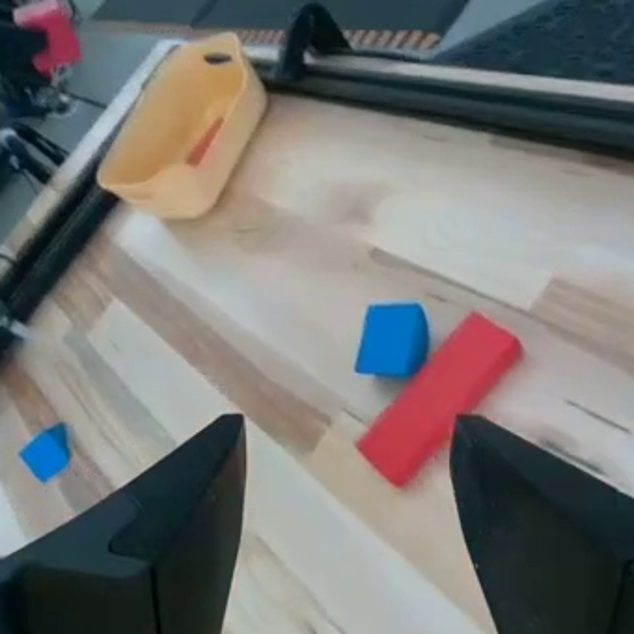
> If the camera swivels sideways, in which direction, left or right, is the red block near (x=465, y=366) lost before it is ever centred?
left
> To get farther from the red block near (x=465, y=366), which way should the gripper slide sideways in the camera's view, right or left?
left
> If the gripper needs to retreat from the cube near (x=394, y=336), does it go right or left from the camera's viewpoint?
left
